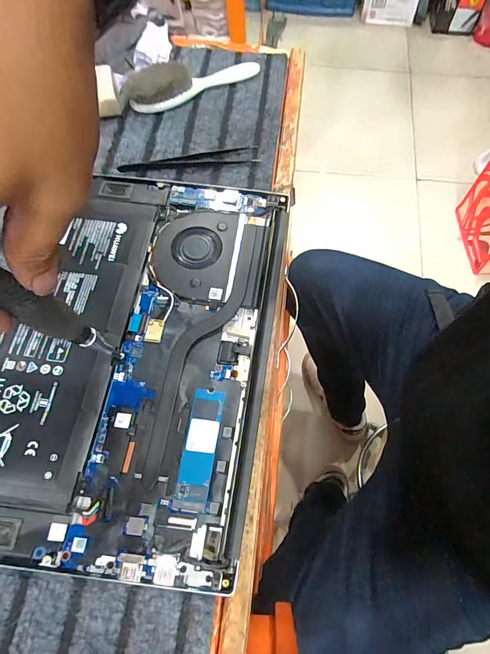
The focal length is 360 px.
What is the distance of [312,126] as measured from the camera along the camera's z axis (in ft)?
5.09

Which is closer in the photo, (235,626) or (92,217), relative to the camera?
(235,626)

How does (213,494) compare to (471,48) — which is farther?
(471,48)

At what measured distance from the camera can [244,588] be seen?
22.5 cm

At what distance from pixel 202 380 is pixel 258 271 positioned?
0.10 meters

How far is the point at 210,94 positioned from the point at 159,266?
0.758 feet

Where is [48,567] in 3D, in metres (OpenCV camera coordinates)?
(-0.122, 0.153, 0.228)

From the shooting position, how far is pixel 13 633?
0.734 ft

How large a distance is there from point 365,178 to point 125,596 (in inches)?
60.96

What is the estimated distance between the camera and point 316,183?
4.896 ft

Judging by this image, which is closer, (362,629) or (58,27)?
(58,27)

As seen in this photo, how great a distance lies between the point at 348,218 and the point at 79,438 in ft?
5.00

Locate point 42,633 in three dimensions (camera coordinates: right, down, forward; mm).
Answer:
(-125, 193, 222)

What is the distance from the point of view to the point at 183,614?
0.22 metres

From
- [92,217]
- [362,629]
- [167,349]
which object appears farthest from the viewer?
[362,629]

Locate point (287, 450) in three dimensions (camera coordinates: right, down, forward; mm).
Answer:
(125, 355, 978)

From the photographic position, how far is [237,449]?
25.2cm

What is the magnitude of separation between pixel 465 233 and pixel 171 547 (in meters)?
1.40

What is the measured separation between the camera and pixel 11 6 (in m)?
0.10

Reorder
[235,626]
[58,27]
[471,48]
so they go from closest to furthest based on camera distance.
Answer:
[58,27], [235,626], [471,48]

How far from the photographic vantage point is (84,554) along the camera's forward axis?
0.23 metres

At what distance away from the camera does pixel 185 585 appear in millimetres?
216

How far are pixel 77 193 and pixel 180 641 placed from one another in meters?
0.26
